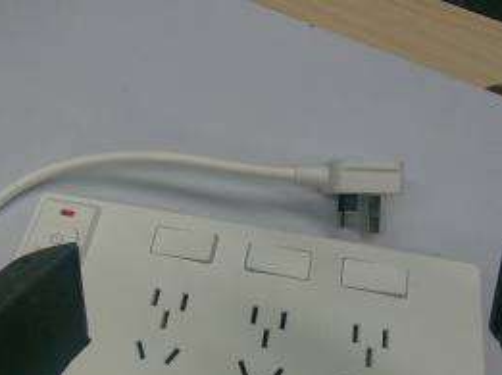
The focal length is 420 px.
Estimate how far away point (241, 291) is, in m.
0.186
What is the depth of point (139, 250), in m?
0.194
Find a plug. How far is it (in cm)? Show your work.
Pixel: (356, 179)
Edges: (349, 160), (349, 227)
Size in pixels = 227 − 160 = 67 px
Actual size ≈ 3.4 cm
Depth = focal length × actual size ÷ size in pixels = 420 × 3.4 ÷ 67 = 21.3 cm
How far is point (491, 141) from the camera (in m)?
0.246
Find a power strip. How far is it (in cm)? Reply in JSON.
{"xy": [302, 335], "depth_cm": 17.8}
